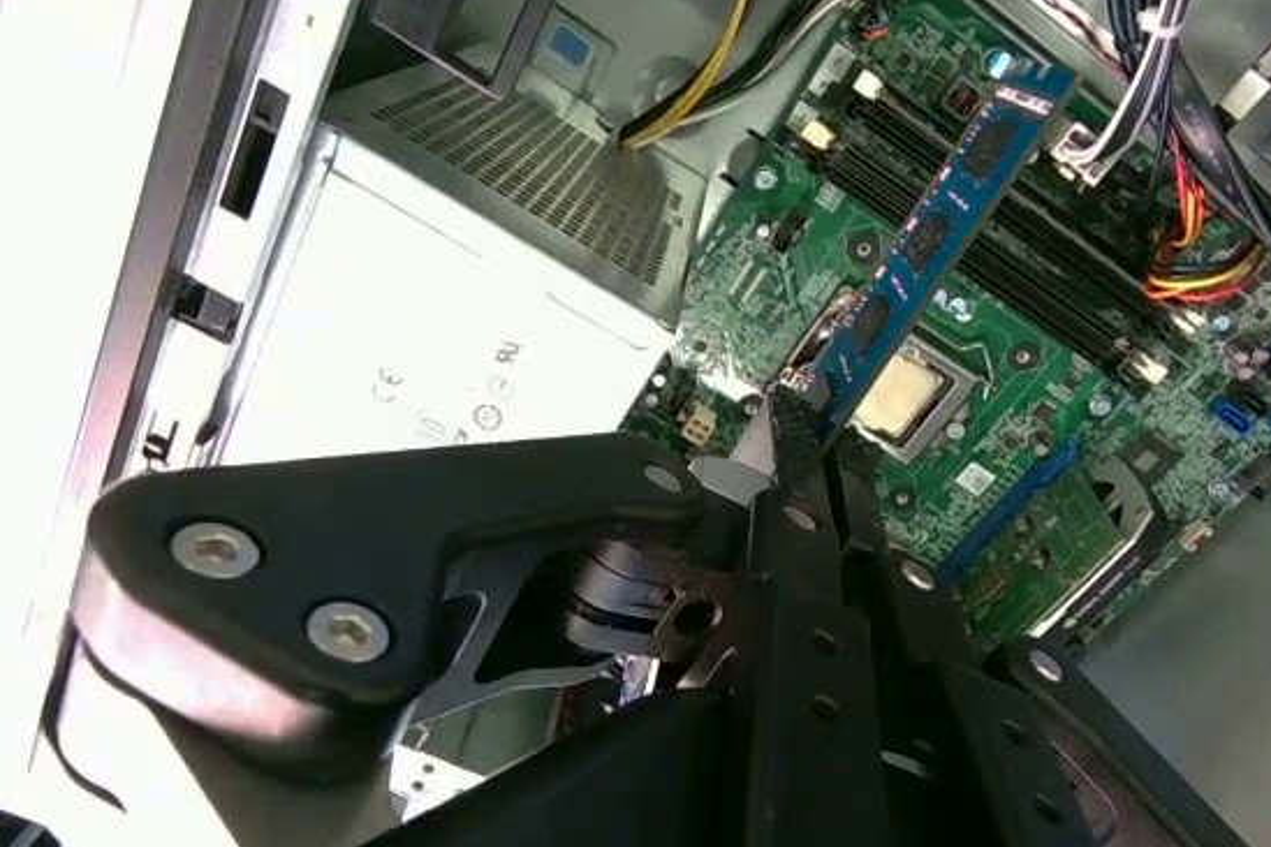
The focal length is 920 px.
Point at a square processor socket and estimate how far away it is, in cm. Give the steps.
Pixel: (922, 387)
Edge pixels: (879, 445), (946, 357)
Apparent size = √((946 − 879)² + (445 − 357)²) = 111 px
True size ≈ 4.2 cm
Depth = focal length × true size ÷ apparent size = 920 × 4.2 ÷ 111 = 34.8 cm
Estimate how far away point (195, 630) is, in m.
0.066
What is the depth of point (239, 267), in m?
0.183
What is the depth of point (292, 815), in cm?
6.8
